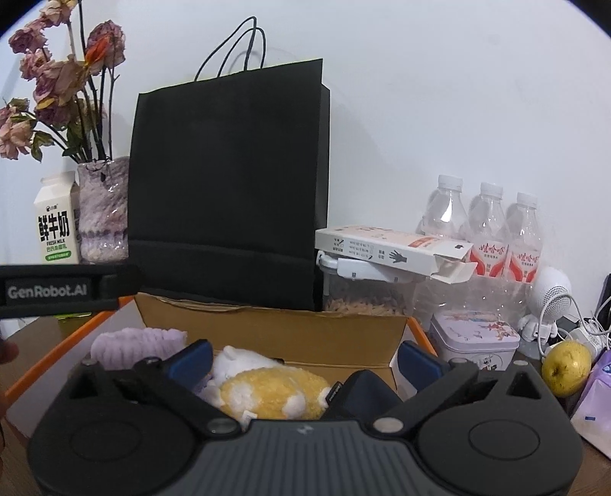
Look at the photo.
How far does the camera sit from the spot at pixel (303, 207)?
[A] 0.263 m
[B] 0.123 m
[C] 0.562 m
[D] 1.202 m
A

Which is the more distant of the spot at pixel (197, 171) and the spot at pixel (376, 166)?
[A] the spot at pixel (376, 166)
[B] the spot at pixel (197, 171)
A

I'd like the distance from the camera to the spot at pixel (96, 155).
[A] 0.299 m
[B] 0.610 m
A

